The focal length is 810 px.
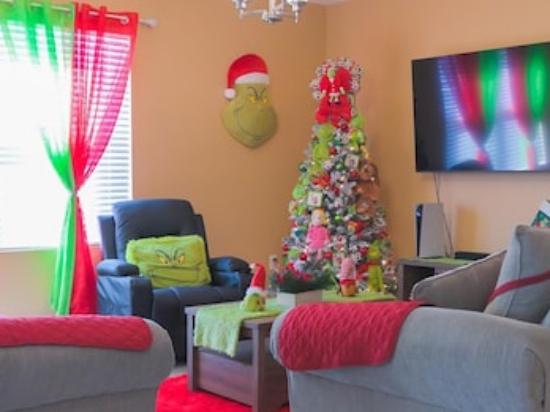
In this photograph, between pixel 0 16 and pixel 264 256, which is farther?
pixel 264 256

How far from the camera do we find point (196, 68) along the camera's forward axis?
605 centimetres

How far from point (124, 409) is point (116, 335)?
273mm

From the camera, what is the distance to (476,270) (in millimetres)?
2846

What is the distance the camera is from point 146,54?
577cm

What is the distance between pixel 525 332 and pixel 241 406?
1983 millimetres

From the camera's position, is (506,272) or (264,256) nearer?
(506,272)

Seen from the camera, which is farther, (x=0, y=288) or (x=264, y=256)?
(x=264, y=256)

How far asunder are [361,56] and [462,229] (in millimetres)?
1702

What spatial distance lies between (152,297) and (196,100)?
1828 millimetres

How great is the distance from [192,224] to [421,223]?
1638mm

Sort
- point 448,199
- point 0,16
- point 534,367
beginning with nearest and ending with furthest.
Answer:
point 534,367
point 0,16
point 448,199

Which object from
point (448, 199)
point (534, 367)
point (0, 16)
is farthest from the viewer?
point (448, 199)

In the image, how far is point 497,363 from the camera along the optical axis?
232cm

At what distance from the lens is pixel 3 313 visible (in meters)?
5.16

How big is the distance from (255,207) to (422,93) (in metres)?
1.58

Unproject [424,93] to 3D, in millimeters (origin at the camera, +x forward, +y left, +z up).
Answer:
(5943, -1093, 818)

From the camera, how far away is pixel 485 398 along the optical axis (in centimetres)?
237

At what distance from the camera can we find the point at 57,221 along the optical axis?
5.39m

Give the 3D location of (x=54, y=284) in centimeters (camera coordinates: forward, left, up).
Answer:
(533, 146, -52)

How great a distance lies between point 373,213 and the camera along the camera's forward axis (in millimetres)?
6094

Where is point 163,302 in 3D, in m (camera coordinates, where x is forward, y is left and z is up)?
(4.82, 0.67, -0.58)

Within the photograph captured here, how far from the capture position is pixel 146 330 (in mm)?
2723
